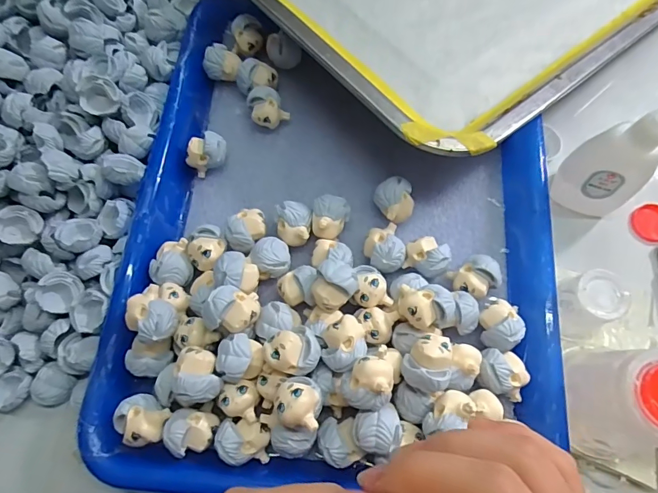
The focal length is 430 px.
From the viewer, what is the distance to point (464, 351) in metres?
0.22

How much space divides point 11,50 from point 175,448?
0.28 metres

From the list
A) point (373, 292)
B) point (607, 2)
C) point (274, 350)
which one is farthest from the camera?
point (607, 2)

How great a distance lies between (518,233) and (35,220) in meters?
0.30

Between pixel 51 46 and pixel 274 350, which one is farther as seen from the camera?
pixel 51 46

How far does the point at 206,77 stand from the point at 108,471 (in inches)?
10.08

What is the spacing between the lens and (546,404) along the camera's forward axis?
22.0cm

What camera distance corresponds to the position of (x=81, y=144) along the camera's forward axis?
0.27 m

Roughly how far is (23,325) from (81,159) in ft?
0.35

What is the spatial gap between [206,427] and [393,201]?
0.16 m

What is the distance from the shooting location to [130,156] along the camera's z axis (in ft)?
0.90

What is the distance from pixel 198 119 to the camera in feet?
1.00

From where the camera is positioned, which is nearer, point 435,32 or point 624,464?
point 624,464

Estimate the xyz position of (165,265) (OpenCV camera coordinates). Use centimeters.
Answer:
(-9.5, 1.1, 25.0)

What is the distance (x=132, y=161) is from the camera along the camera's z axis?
0.27 m

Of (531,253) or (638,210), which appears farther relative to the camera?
(638,210)

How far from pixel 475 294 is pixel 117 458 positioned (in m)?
0.21

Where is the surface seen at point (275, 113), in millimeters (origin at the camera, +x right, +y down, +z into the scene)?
(-36, -91, 291)

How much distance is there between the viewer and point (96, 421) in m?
0.23

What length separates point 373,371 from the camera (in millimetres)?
197

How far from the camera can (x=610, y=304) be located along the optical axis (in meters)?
0.22

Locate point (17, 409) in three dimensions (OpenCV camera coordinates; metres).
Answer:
(-0.179, 0.094, 0.248)

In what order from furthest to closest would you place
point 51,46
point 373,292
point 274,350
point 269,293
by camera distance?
point 51,46, point 269,293, point 373,292, point 274,350
